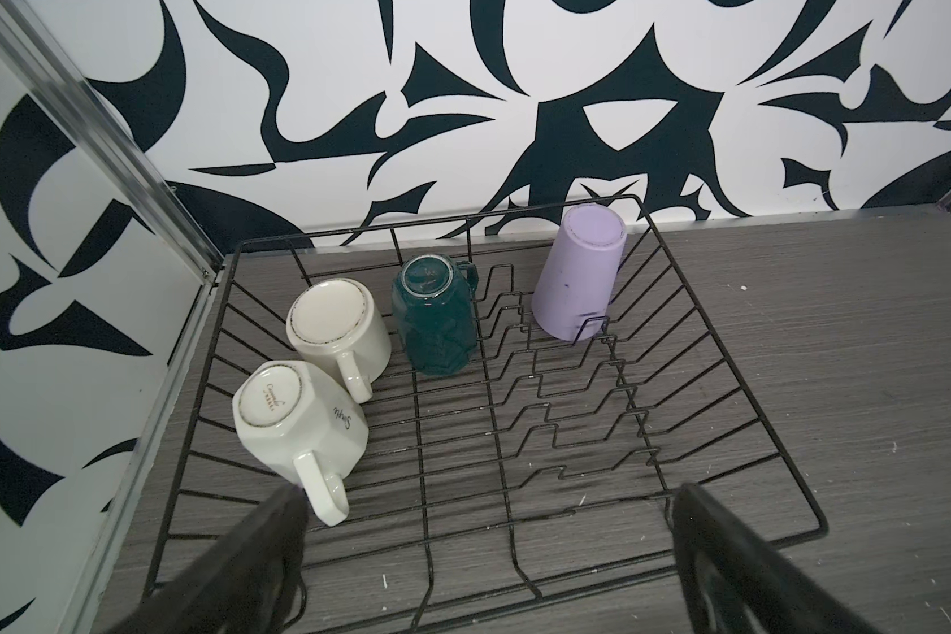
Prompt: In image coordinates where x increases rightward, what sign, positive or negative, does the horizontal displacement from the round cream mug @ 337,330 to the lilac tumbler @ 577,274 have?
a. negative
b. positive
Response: b

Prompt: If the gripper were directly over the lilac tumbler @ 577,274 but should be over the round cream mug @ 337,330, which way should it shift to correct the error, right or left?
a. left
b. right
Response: a

